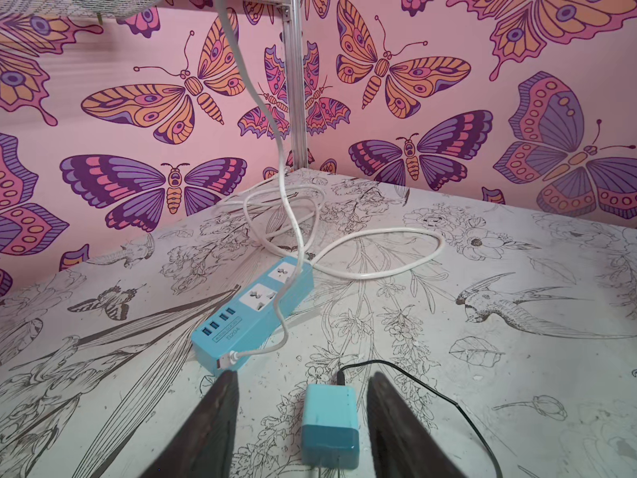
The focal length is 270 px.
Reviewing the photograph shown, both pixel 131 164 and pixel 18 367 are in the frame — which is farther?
pixel 131 164

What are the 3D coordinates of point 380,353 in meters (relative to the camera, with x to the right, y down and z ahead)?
(0.062, 0.108, 0.278)

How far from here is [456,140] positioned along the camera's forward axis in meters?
0.573

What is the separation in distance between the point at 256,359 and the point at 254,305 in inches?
2.05

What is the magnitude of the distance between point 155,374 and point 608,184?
71.8 cm

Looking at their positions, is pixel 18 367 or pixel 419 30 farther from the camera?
pixel 419 30

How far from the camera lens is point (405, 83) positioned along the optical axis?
0.580 metres

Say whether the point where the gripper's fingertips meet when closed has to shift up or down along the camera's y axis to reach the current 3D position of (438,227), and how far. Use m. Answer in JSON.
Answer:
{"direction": "up", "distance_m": 0.068}

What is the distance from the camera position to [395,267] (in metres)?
0.396

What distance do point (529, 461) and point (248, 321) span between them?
0.244 m

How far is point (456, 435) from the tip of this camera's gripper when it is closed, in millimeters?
189

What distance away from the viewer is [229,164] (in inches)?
26.37

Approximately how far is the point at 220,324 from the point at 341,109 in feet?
1.985

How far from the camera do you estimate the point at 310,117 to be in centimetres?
77.2

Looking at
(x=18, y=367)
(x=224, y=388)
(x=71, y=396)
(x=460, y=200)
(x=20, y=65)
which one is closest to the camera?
(x=224, y=388)

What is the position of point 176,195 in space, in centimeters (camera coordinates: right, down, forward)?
(-31.7, -9.1, 58.1)

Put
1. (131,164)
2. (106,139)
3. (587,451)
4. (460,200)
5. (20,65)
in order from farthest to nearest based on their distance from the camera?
(460,200), (131,164), (106,139), (20,65), (587,451)

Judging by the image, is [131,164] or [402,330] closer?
[402,330]

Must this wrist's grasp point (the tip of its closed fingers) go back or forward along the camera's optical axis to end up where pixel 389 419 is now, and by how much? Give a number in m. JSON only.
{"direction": "back", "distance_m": 0.018}

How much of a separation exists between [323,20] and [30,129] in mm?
611

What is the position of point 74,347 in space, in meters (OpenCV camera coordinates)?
(-0.278, 0.116, 0.293)

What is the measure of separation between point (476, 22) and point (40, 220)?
79.7cm

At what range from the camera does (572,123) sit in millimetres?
466

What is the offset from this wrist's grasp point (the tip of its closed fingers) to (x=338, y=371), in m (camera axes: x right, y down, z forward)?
(0.024, 0.070, 0.167)

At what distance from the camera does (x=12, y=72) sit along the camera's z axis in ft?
1.162

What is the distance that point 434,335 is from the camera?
293 millimetres

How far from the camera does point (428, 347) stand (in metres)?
0.281
